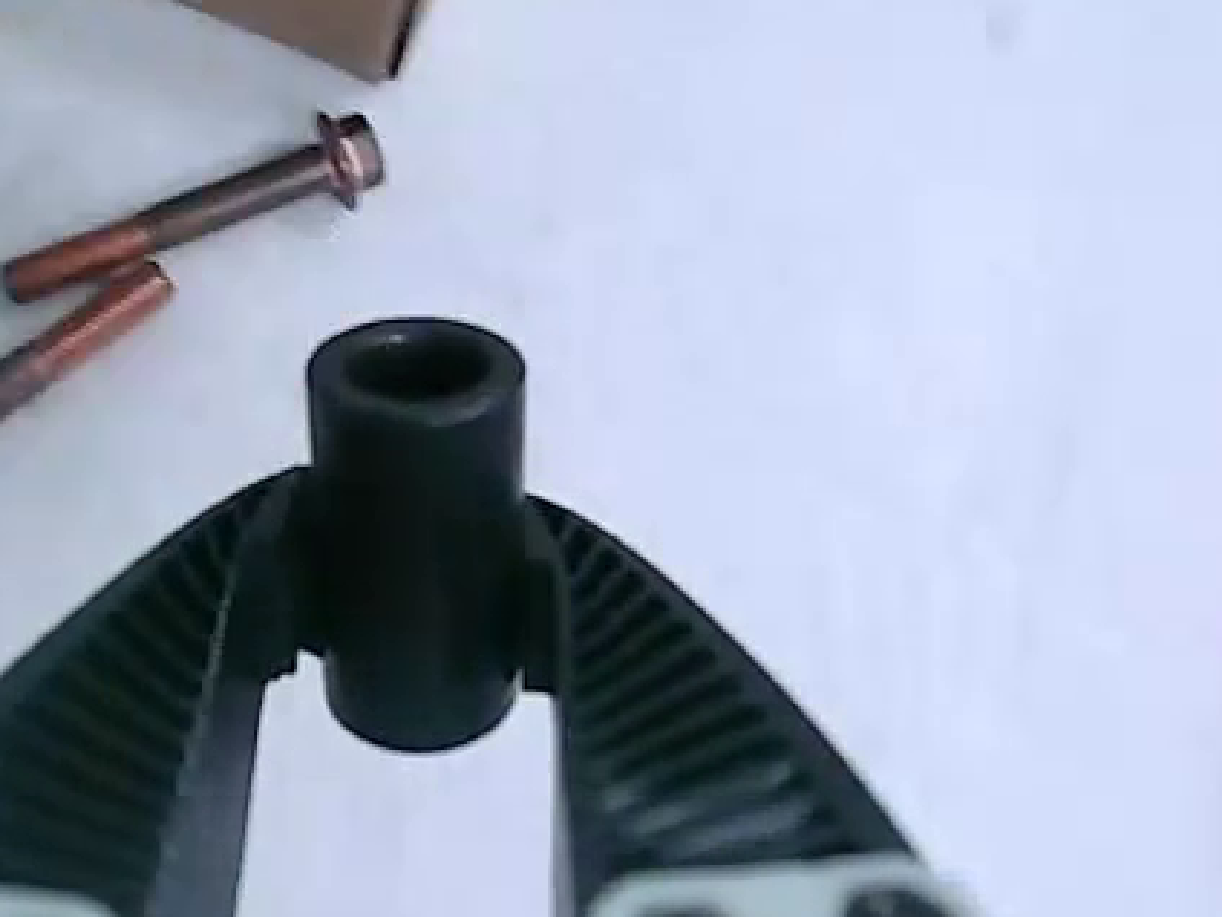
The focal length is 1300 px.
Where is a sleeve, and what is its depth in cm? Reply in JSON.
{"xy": [416, 425], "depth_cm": 11.5}
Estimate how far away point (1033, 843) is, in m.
0.246
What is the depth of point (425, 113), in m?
0.271
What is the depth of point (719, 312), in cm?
26.8
